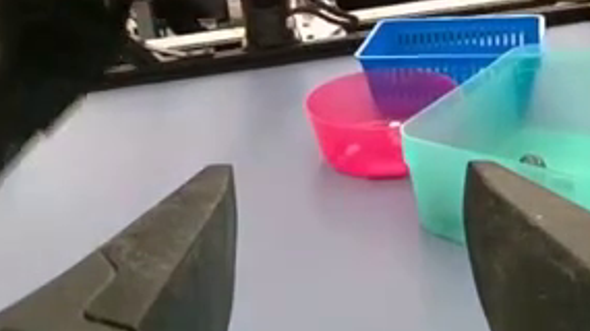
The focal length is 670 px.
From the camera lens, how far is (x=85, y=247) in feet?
1.498

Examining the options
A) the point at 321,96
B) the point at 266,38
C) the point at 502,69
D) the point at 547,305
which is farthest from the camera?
the point at 266,38

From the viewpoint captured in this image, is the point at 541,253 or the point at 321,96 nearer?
the point at 541,253

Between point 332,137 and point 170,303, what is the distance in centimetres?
41.8

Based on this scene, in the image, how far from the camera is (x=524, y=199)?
0.090m

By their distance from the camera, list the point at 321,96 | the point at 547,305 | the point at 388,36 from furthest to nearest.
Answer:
the point at 388,36 > the point at 321,96 > the point at 547,305

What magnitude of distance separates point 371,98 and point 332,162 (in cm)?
8.9

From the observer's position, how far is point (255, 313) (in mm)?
373

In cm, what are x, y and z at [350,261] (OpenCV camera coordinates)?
(3.2, 5.5, 40.2)

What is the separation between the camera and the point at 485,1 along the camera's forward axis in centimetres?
83.7

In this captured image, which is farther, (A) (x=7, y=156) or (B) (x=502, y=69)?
(B) (x=502, y=69)

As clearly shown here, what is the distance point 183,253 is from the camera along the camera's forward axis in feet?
0.250

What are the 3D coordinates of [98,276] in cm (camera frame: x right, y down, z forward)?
(-2.0, 1.1, 7.1)

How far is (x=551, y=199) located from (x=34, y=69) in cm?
17.6

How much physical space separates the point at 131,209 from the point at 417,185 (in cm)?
21.4

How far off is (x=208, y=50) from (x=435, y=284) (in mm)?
462

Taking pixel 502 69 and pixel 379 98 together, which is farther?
pixel 379 98

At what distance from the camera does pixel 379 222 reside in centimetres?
43.7

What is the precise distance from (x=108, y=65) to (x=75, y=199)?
31.4 centimetres

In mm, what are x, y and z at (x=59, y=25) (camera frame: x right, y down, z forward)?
(-75, -45, 210)

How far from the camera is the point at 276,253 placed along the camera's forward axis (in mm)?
421

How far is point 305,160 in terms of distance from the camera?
1.743ft

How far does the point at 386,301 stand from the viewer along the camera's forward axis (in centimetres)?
36.8
